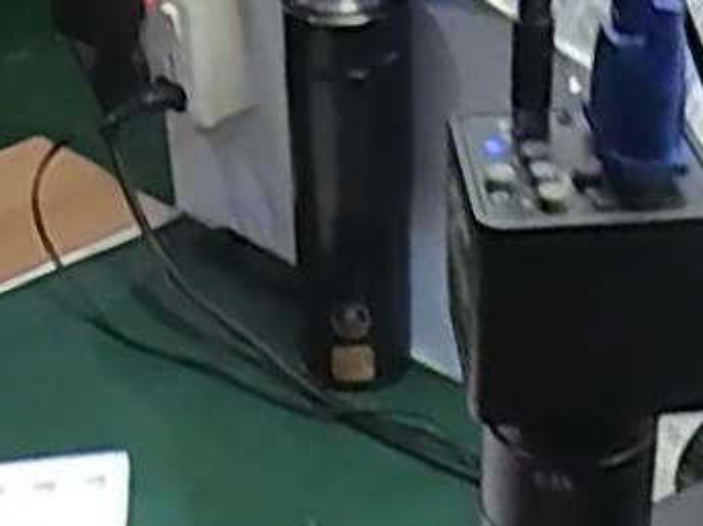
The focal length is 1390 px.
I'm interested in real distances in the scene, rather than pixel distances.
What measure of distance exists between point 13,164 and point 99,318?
0.491 meters

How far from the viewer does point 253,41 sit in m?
0.808

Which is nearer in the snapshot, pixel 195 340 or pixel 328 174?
pixel 328 174

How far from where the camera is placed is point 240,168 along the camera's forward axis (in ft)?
2.962

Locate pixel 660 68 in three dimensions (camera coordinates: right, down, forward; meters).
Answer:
(0.056, -0.035, 0.251)

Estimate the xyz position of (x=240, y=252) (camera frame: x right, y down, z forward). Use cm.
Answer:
(-7.0, -0.7, 88.3)

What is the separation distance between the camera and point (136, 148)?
0.909 metres

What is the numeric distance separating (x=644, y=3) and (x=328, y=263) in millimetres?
546

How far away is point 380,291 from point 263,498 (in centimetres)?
13.3

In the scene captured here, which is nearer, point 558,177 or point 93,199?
point 558,177

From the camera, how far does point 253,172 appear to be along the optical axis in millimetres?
906

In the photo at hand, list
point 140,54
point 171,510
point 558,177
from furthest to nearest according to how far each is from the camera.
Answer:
point 140,54
point 171,510
point 558,177

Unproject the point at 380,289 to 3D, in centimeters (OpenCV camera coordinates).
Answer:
(1.6, 1.5, 77.3)

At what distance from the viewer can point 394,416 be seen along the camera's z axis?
74.7cm

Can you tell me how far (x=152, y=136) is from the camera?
879 millimetres

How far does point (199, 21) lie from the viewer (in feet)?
2.655

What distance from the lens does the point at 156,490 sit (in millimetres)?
745

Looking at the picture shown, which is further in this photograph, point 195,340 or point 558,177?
point 195,340

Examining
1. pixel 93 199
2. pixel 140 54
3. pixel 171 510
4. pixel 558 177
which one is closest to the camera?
pixel 558 177

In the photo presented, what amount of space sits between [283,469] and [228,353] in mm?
111

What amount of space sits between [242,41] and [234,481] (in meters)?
0.255

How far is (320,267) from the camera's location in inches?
31.56

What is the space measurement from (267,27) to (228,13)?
0.025 metres
